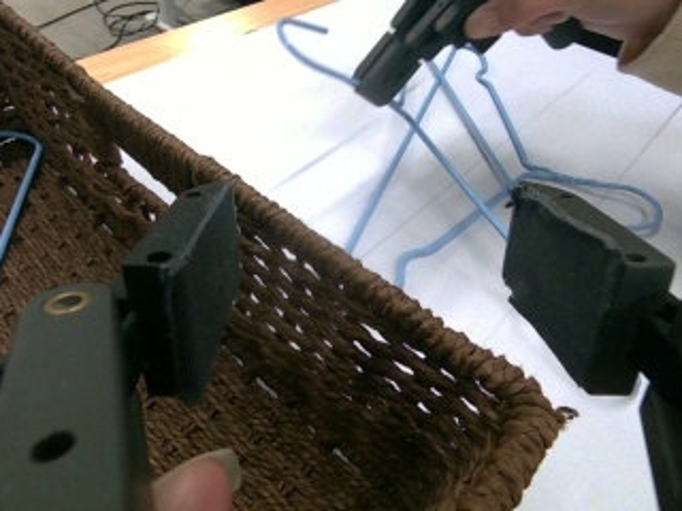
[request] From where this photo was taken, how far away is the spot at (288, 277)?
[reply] It's 17 cm away.
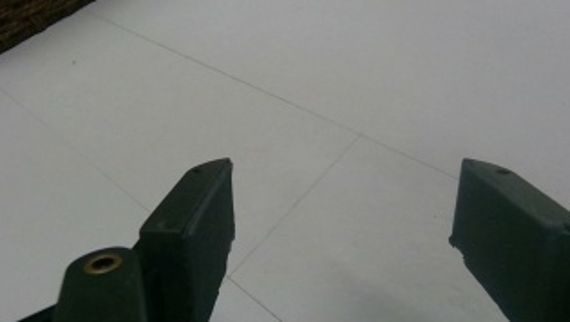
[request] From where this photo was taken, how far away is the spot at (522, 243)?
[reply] It's 7 cm away.
